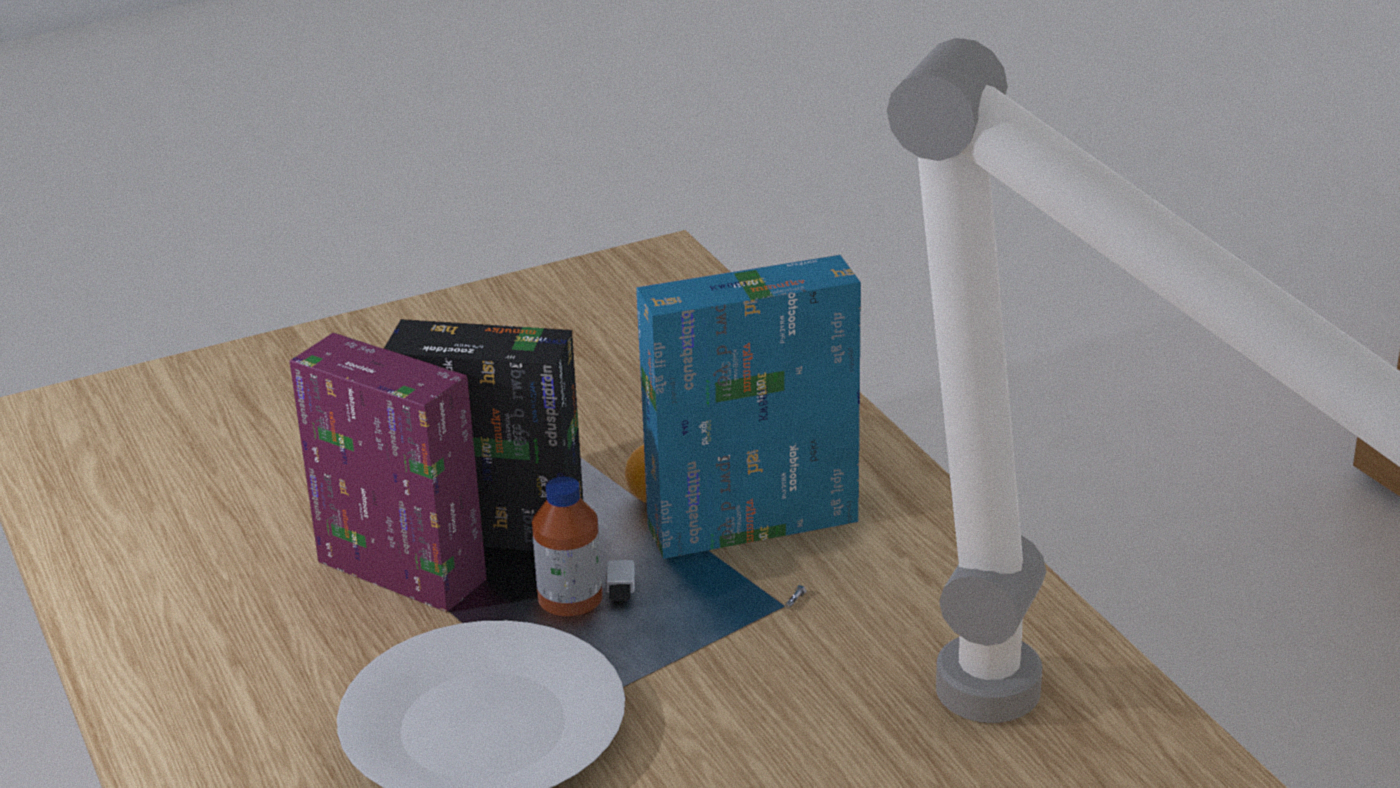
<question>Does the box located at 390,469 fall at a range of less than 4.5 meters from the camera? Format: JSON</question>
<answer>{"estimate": true}</answer>
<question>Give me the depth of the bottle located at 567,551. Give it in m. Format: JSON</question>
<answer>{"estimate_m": 2.01}</answer>
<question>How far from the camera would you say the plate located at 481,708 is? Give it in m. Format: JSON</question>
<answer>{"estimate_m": 1.93}</answer>
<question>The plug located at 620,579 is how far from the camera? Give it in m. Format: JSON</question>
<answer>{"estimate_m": 2.07}</answer>
